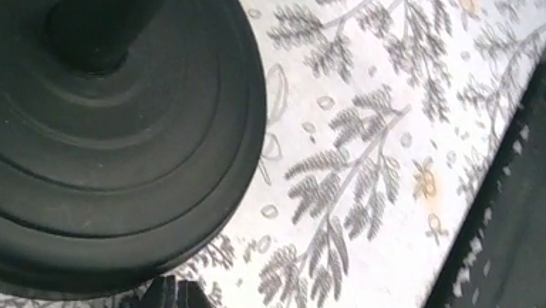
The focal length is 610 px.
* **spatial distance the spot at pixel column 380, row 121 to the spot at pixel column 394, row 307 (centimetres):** 6.5
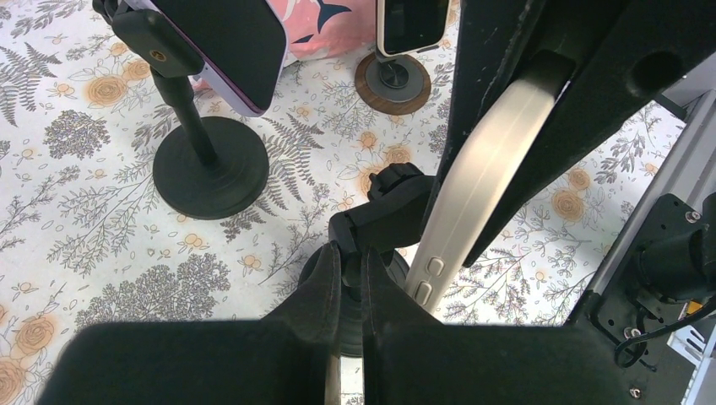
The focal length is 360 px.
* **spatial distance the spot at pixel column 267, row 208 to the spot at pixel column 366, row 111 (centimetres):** 16.2
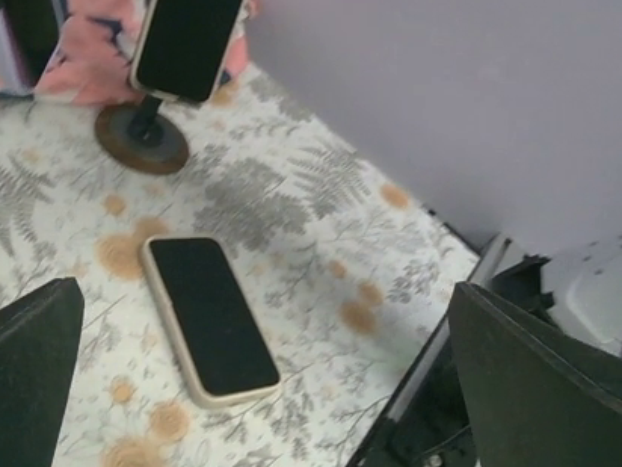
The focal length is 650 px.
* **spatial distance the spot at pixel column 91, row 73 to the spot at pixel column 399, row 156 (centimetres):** 43.0
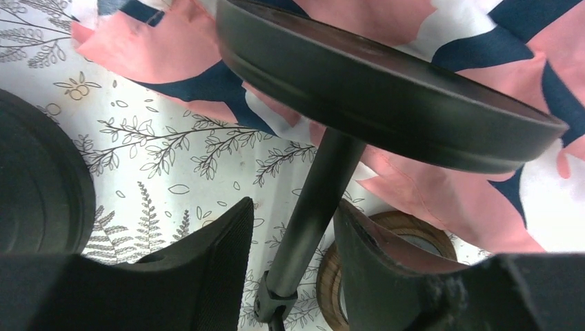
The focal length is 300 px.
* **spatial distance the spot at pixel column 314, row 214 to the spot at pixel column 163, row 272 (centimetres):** 8.7
